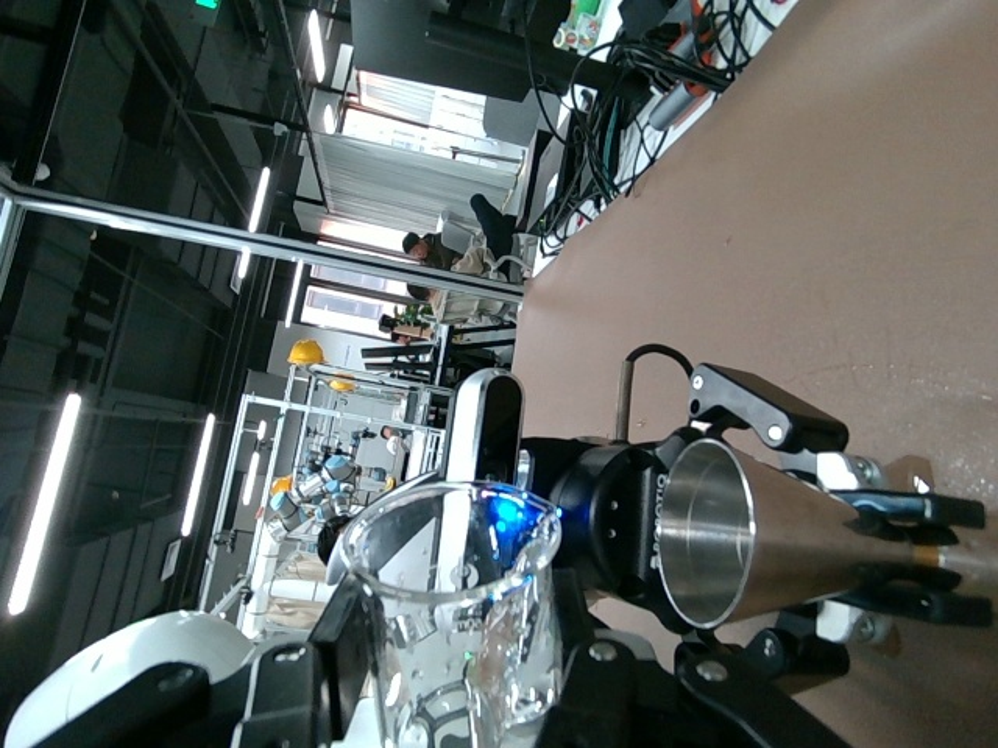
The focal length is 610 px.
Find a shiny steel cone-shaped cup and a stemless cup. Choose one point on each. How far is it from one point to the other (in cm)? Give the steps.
Shiny steel cone-shaped cup: at (753, 541), depth ≈ 14.6 cm
Stemless cup: at (448, 560), depth ≈ 16.8 cm
Difference in the image plane ≈ 7.7 cm
Depth difference = 16.8 - 14.6 = 2.2 cm
Distance = √(difference in the image plane² + depth difference²) = √(7.7² + 2.2²) = 8.0 cm
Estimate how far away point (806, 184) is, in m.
0.452
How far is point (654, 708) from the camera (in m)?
0.105
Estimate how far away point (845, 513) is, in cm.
16.8
